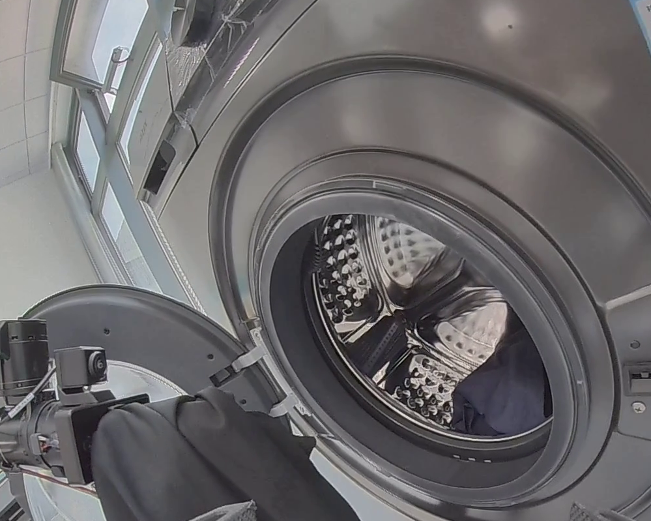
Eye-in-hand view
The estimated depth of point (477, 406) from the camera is 322 millimetres.
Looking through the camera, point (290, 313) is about 373 millimetres away.
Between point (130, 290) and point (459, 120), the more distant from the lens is point (130, 290).
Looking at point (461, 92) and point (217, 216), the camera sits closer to point (461, 92).
